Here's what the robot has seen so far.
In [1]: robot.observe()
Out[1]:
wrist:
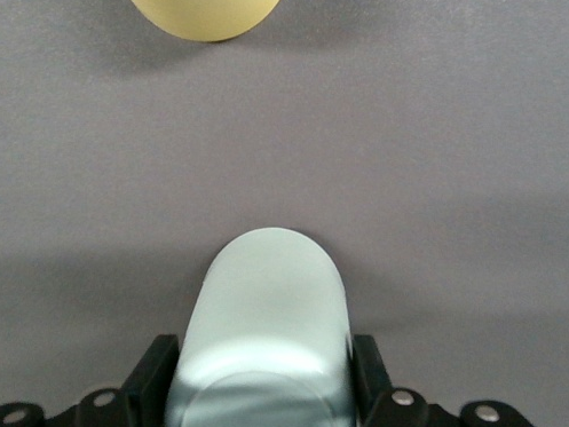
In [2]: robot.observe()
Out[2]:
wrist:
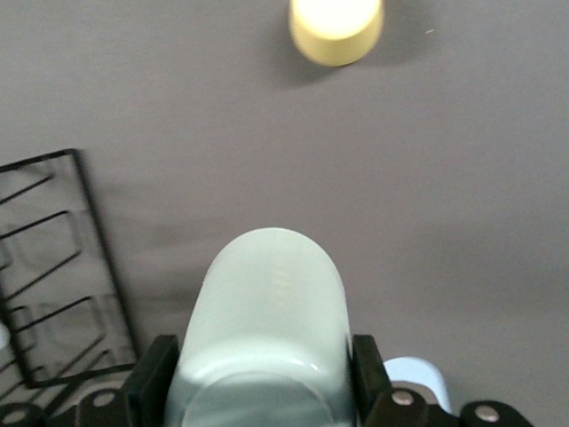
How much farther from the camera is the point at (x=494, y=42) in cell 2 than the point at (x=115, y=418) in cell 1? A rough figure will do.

257 mm

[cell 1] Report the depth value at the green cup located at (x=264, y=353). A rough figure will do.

roughly 130 mm

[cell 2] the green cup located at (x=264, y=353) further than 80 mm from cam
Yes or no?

yes

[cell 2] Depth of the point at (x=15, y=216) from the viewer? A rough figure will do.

roughly 432 mm

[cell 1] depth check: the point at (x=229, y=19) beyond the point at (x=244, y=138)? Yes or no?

no

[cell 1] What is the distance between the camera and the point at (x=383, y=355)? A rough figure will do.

roughly 223 mm

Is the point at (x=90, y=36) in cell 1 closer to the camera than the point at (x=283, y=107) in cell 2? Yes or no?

yes

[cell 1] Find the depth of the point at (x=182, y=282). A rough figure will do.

roughly 215 mm

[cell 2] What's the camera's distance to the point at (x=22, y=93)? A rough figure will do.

roughly 404 mm

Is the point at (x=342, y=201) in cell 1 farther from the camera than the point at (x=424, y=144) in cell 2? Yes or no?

no

